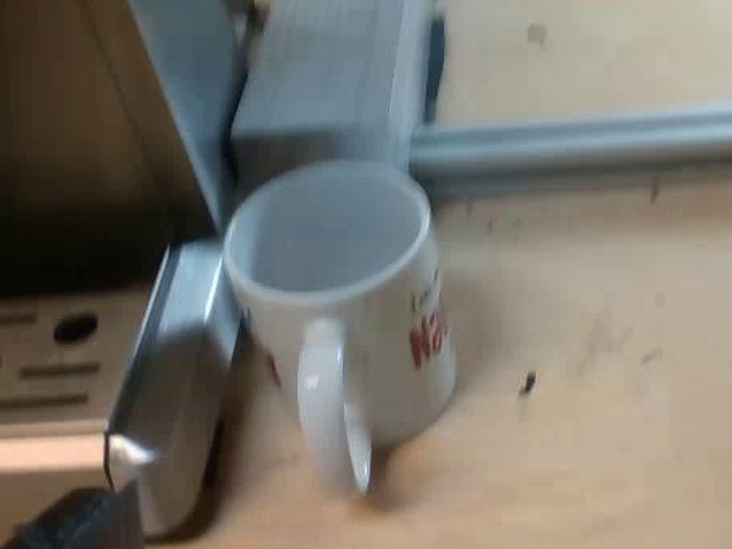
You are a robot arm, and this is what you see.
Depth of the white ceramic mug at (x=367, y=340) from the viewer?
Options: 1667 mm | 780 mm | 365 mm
365 mm
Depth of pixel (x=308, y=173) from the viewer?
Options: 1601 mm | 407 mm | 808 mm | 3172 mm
407 mm
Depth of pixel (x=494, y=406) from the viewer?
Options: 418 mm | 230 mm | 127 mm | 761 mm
418 mm
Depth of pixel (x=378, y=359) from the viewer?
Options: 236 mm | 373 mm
373 mm
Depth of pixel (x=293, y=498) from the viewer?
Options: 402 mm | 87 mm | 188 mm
402 mm
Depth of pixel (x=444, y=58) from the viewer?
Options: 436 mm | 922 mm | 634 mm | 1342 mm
634 mm
